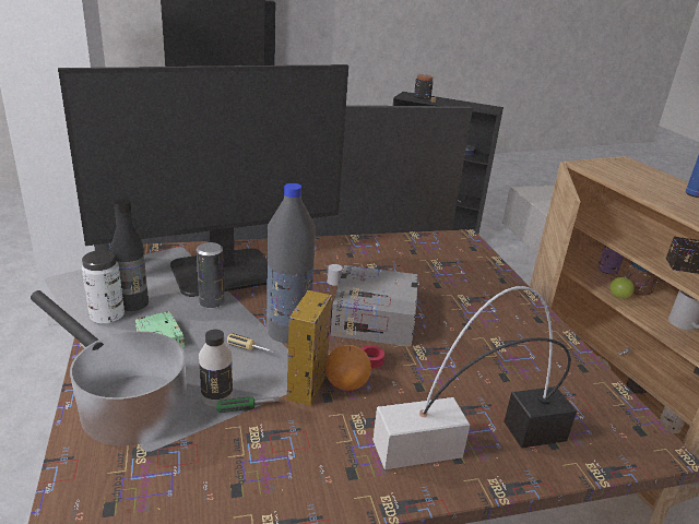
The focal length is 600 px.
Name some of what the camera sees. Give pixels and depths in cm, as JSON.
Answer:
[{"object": "screwdriver", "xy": [244, 342], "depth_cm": 113.2}, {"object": "bottle", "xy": [288, 261], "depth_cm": 108.3}]

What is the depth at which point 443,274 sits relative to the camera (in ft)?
4.797

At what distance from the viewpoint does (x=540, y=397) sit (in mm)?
967

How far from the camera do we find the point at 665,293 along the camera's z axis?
6.098 feet

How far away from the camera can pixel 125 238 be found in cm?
115.8

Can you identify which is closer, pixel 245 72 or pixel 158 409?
pixel 158 409

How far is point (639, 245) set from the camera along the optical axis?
5.790 ft

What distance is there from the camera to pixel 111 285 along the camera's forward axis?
45.18 inches

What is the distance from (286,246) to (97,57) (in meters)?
1.457

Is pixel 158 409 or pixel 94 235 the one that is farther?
pixel 94 235

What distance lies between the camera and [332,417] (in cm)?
99.8

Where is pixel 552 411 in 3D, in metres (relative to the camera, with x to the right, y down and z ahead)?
(0.322, 0.237, 0.948)

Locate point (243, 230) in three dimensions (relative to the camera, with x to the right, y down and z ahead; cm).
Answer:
(-30.5, -8.9, 170.9)

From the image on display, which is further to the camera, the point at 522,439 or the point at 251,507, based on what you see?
the point at 522,439

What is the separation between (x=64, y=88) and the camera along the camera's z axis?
3.519 ft

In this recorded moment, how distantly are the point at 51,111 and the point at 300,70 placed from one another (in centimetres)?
113.2

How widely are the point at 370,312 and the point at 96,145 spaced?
0.615 m

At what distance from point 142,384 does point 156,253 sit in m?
0.493
